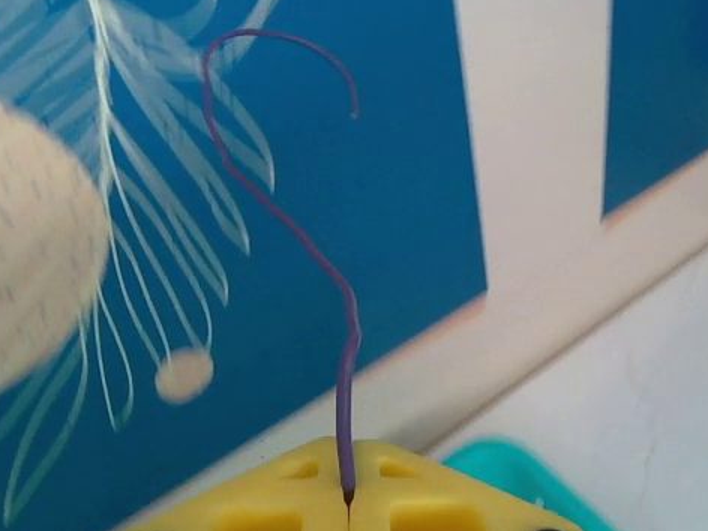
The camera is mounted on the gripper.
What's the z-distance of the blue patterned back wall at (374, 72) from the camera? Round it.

Around 32 cm

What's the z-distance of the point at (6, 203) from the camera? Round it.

Around 26 cm

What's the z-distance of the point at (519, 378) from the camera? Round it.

Around 56 cm

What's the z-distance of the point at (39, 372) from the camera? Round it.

Around 30 cm

